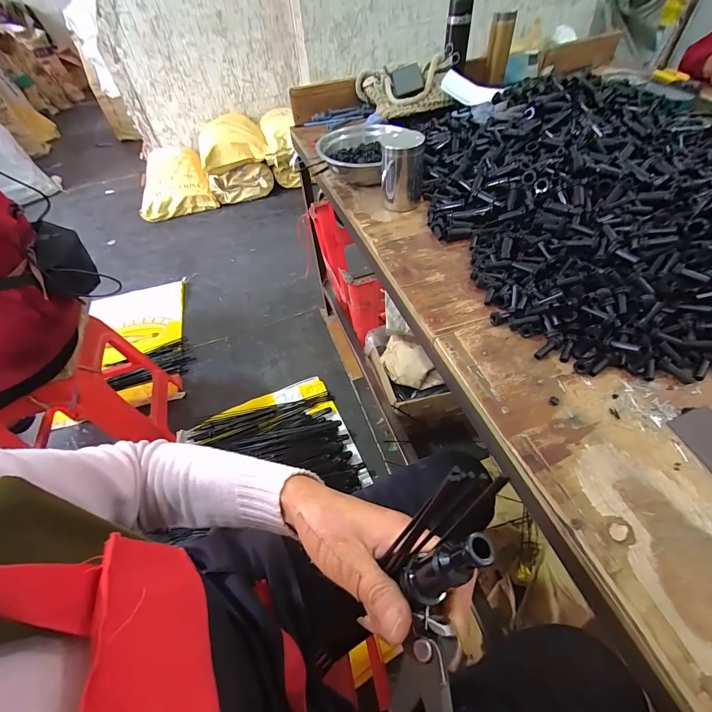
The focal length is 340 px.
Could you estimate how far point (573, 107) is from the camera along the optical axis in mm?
727

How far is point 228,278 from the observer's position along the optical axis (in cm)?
169.1

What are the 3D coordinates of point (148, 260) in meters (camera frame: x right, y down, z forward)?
(-1.163, -0.538, 1.927)

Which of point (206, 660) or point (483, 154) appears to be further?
point (483, 154)

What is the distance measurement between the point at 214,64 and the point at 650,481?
269.3cm

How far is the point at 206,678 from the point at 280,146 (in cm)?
229.0

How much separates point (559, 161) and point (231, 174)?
1.90 meters

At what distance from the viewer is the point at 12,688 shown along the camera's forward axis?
0.14m

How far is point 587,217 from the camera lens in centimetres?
51.6

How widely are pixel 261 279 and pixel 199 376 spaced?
1.909 ft

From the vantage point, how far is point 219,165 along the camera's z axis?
193.3cm

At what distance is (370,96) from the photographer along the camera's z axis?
954 mm

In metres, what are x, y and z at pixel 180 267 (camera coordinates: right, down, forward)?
(-0.926, -0.465, 1.814)

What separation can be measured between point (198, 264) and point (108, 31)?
118.6 cm

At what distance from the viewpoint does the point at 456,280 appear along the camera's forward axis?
544 mm

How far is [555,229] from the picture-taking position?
0.52 m

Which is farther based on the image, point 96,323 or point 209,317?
point 209,317

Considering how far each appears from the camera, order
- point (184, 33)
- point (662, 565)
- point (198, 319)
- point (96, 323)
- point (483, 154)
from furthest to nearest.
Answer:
1. point (184, 33)
2. point (198, 319)
3. point (96, 323)
4. point (483, 154)
5. point (662, 565)

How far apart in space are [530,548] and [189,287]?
1722mm

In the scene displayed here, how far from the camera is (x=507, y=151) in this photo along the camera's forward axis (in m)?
0.70

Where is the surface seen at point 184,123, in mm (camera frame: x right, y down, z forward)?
(-1113, -1505, 2225)

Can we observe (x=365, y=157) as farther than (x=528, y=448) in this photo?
Yes

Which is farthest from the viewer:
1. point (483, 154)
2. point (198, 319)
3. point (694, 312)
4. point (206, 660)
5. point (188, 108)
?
point (188, 108)
